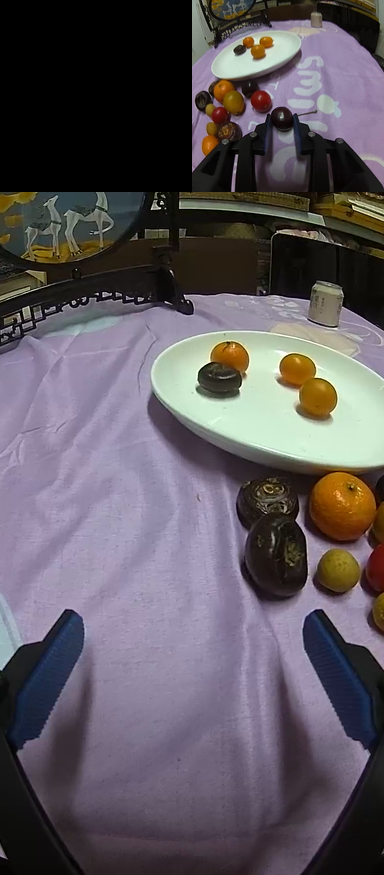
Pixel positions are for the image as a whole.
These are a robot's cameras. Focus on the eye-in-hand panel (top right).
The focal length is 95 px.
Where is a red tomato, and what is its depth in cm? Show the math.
Position in the image: (261, 101)
Endpoints: (257, 90), (264, 112)
Apparent span = √((264 − 257)² + (112 − 90)²) = 23 px
True span ≈ 3.3 cm
Depth = focal length × true span / apparent span = 95 × 3.3 / 23 = 13.6 cm
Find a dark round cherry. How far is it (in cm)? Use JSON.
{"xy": [282, 120], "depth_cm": 10.7}
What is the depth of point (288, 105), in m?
0.141
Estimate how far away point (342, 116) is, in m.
0.114
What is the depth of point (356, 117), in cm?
10.7
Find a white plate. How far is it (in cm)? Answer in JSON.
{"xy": [247, 66], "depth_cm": 21.3}
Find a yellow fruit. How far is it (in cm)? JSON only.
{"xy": [233, 102], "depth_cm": 12.6}
